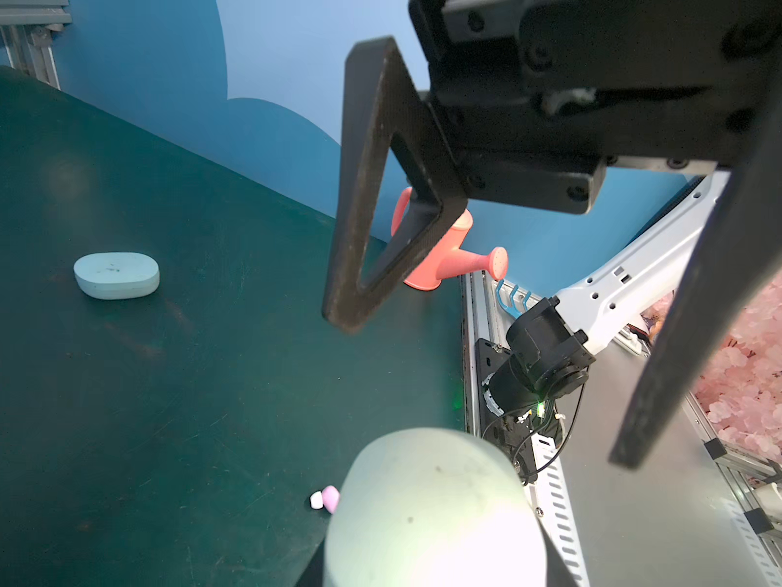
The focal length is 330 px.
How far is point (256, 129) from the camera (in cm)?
50.1
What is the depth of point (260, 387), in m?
0.31
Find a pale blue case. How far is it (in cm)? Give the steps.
Position in the image: (116, 274)
Edge pixels: (115, 251), (118, 299)
Size in pixels = √((118 - 115)² + (299 - 251)²) = 48 px
Physical size ≈ 4.4 cm
Depth = focal length × physical size / size in pixels = 330 × 4.4 / 48 = 30.3 cm
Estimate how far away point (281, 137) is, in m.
0.51
